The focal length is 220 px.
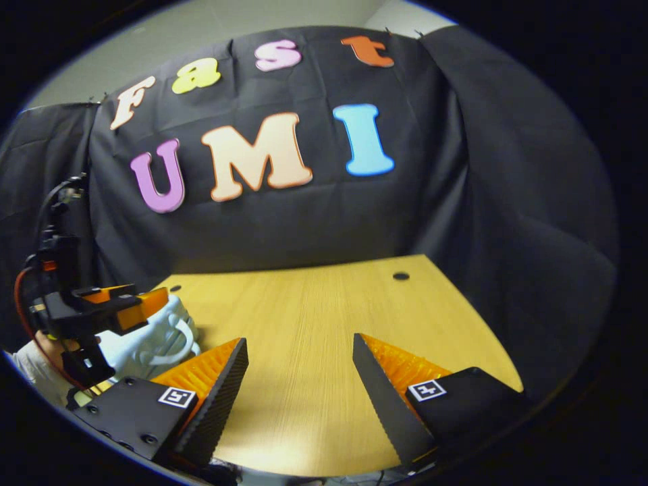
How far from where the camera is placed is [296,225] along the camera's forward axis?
29.28 inches

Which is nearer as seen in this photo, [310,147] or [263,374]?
[263,374]

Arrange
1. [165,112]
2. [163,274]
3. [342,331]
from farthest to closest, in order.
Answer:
[163,274] > [165,112] > [342,331]

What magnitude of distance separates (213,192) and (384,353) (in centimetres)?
75.7

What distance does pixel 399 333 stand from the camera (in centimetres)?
43.9

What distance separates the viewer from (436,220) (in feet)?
2.660

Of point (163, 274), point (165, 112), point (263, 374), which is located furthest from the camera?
point (163, 274)

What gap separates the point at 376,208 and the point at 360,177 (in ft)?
0.444

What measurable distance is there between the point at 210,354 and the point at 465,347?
1.626 feet

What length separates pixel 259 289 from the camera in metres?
0.676

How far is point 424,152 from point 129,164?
48.15 inches

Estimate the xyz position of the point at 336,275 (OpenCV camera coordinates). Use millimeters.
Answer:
(44, 126, 729)

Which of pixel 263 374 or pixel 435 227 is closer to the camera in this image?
pixel 263 374

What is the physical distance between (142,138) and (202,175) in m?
0.421

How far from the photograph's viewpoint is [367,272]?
0.727m

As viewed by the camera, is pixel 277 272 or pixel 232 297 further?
pixel 277 272

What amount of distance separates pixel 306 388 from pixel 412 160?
830 mm

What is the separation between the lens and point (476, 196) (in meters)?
0.747

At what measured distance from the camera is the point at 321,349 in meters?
0.419

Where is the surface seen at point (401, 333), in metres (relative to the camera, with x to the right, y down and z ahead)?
(0.186, 0.233, 0.440)

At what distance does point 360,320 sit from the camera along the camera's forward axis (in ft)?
1.653

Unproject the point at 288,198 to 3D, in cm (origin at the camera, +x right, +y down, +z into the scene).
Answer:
(-11.7, -17.1, 71.0)

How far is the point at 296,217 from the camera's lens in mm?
733
